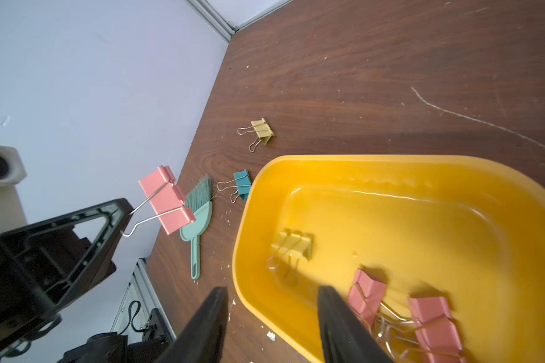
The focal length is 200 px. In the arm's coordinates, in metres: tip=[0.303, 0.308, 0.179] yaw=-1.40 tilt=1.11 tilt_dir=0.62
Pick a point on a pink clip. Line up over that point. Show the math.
Pink clip: at (368, 286)
Going straight down, the gripper lands at: (362, 298)
Error right in the image ≈ 0.007 m
Error up in the image ≈ 0.009 m
Image right, in the arm's axes = (cos(yaw), sin(yaw)) = (cos(-1.40), sin(-1.40)) = (0.170, -0.985)
Image up, in the arm's axes = (-sin(yaw), cos(yaw)) = (0.985, 0.170)
Move = error right × image right + error up × image up = 0.007 × (0.170, -0.985) + 0.009 × (0.985, 0.170) = (0.010, -0.005) m
Goal = tip + move = (0.303, 0.308) + (0.010, -0.005) = (0.313, 0.303) m
Distance to move = √(0.010² + (-0.005)²) = 0.011 m
Already lined up (within 0.02 m)? 0.011 < 0.02, so yes
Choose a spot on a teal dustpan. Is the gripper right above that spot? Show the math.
Teal dustpan: at (190, 232)
Going straight down, the gripper lands at: (362, 298)
Error right in the image ≈ -0.350 m
Error up in the image ≈ 0.117 m
Image right, in the arm's axes = (cos(yaw), sin(yaw)) = (cos(-1.40), sin(-1.40)) = (0.170, -0.985)
Image up, in the arm's axes = (-sin(yaw), cos(yaw)) = (0.985, 0.170)
Move = error right × image right + error up × image up = -0.350 × (0.170, -0.985) + 0.117 × (0.985, 0.170) = (0.056, 0.365) m
Goal = tip + move = (0.303, 0.308) + (0.056, 0.365) = (0.359, 0.673) m
Distance to move = √(0.056² + 0.365²) = 0.369 m
Lined up (within 0.02 m)? 0.369 ≥ 0.02, so no
